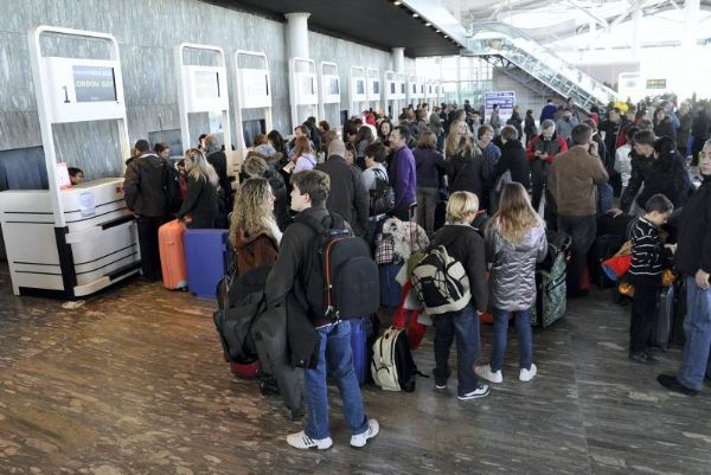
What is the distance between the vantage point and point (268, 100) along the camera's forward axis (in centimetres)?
867

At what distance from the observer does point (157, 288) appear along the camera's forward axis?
6.00m

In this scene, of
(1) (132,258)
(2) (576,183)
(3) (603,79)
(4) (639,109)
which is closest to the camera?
(2) (576,183)

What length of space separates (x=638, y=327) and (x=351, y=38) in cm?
1538

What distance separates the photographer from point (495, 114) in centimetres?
1459

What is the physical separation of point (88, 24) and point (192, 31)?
8.13 feet

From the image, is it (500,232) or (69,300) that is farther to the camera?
(69,300)

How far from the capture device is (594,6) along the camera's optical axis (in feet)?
119

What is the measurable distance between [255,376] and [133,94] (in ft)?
18.8

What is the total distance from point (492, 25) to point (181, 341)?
79.7ft

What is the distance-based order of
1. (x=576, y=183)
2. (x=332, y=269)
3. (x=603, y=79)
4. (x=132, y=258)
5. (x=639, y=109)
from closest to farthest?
(x=332, y=269), (x=576, y=183), (x=132, y=258), (x=639, y=109), (x=603, y=79)

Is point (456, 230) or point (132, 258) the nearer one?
point (456, 230)

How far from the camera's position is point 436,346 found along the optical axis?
3.69 metres

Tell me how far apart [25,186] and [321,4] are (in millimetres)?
6641

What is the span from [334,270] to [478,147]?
14.4ft

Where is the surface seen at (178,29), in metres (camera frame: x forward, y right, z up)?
(9.25, -2.90, 3.41)

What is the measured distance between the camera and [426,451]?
307cm

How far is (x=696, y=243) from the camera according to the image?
3432mm

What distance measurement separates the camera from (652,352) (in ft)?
13.8

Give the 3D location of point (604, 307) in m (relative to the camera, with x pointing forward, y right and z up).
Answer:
(5.13, 2.26, -0.63)

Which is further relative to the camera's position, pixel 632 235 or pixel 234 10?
pixel 234 10

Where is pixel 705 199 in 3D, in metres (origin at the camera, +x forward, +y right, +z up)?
(3.38, 2.09, 0.23)

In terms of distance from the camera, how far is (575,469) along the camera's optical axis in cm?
289
